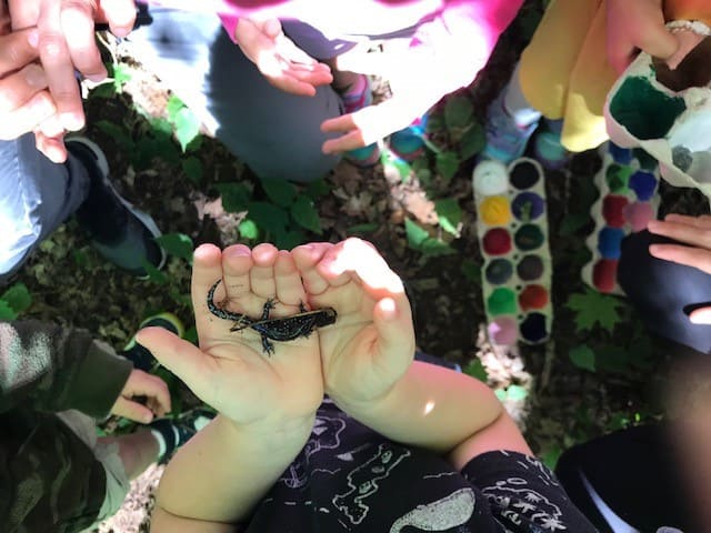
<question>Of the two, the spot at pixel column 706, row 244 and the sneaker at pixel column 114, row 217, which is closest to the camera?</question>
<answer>spot at pixel column 706, row 244</answer>
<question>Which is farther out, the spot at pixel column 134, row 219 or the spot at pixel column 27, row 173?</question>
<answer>spot at pixel column 134, row 219</answer>
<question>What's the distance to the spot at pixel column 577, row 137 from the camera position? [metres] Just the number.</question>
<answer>1.26</answer>
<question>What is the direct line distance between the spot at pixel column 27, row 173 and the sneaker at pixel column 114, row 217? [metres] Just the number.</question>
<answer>0.26</answer>
